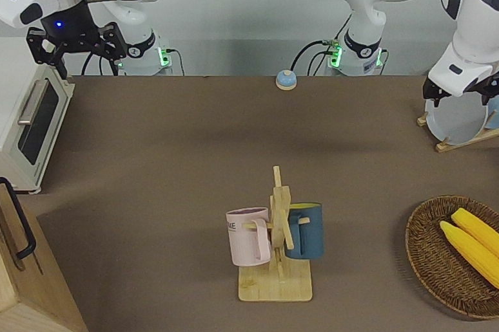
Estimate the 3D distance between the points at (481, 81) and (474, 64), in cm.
7.3
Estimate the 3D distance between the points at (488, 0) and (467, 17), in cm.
4.2
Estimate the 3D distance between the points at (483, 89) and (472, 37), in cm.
20.7
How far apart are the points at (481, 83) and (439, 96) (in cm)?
10.6
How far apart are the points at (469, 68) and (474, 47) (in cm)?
4.6
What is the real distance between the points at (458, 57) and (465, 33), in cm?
6.4
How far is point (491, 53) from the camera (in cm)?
61.4
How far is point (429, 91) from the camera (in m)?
0.788
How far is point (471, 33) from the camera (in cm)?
59.1
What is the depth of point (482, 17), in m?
0.554
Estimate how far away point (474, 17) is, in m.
0.564
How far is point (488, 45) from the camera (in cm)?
59.2
